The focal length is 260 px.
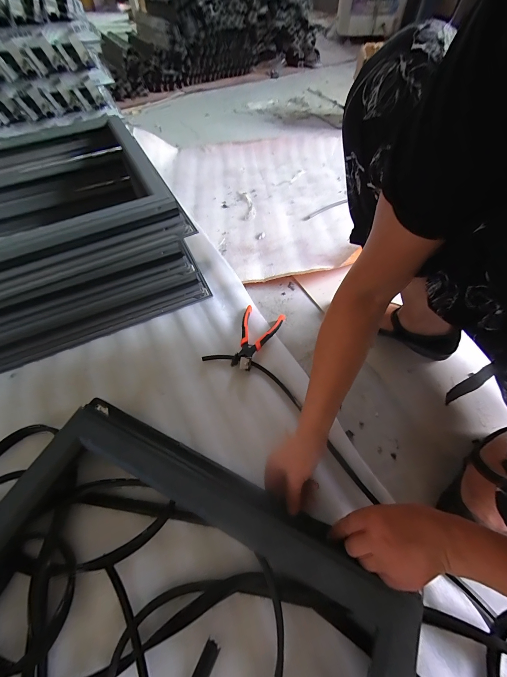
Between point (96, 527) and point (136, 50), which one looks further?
point (136, 50)

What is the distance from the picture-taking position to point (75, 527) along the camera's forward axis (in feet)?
1.328

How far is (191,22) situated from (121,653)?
228.6 cm

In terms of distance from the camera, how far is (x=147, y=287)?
1.967 feet

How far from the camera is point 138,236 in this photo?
0.534 metres

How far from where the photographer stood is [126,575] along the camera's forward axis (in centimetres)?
35.8

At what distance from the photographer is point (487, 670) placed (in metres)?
0.313

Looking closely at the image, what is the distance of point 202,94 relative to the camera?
1.645 m

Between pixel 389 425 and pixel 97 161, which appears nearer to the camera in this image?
pixel 389 425

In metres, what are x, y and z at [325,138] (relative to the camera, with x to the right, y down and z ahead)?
(0.302, -0.836, 1.098)

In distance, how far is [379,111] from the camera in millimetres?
271

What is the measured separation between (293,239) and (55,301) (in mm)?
626

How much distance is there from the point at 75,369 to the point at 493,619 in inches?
30.61

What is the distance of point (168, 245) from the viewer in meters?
0.564

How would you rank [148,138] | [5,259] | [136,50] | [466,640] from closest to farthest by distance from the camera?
[466,640], [5,259], [148,138], [136,50]

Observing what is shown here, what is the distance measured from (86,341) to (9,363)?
159 millimetres

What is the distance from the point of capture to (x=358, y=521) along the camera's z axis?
1.087ft

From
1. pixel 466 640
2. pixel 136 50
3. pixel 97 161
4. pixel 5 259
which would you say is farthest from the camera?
pixel 136 50

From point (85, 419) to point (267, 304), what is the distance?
17.82 inches

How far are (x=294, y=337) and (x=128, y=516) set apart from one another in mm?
450

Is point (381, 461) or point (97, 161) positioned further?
point (97, 161)

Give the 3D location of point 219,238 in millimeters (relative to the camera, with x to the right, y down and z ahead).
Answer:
(-104, -310, 814)

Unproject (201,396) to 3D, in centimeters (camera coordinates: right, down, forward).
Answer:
(-10.2, 11.5, 51.6)
